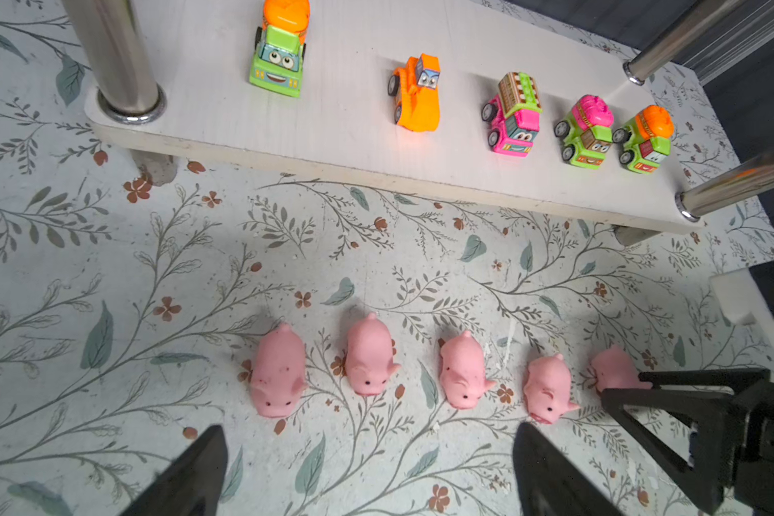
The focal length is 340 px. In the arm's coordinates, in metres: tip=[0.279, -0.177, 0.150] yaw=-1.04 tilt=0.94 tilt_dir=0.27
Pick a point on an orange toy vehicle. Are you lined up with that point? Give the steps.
Orange toy vehicle: pixel (411, 87)
Going straight down, the gripper lands at: (293, 430)
Error right in the image ~ 0.048 m
Error up in the image ~ 0.192 m
Image right, in the arm's axes = (cos(yaw), sin(yaw)) = (cos(-1.04), sin(-1.04)) = (0.506, -0.862)
Image up, in the arm's axes = (-sin(yaw), cos(yaw)) = (0.862, 0.506)
Move = error right * image right + error up * image up = 0.048 * (0.506, -0.862) + 0.192 * (0.862, 0.506) = (0.190, 0.056) m
New position = tip + move = (0.279, -0.177) + (0.190, 0.056) = (0.469, -0.121) m
Length of the move = sqrt(0.190**2 + 0.056**2) = 0.198 m
Lined up (within 0.02 m)? 0.198 >= 0.02, so no
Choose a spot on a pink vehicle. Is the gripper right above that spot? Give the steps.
Pink vehicle: pixel (513, 110)
Going straight down, the gripper lands at: (293, 430)
Error right in the image ~ 0.126 m
Error up in the image ~ 0.194 m
Image right, in the arm's axes = (cos(yaw), sin(yaw)) = (cos(-1.04), sin(-1.04)) = (0.506, -0.862)
Image up, in the arm's axes = (-sin(yaw), cos(yaw)) = (0.862, 0.506)
Move = error right * image right + error up * image up = 0.126 * (0.506, -0.862) + 0.194 * (0.862, 0.506) = (0.231, -0.010) m
New position = tip + move = (0.279, -0.177) + (0.231, -0.010) = (0.510, -0.187) m
Length of the move = sqrt(0.231**2 + (-0.010)**2) = 0.231 m
Lined up (within 0.02 m)? 0.231 >= 0.02, so no
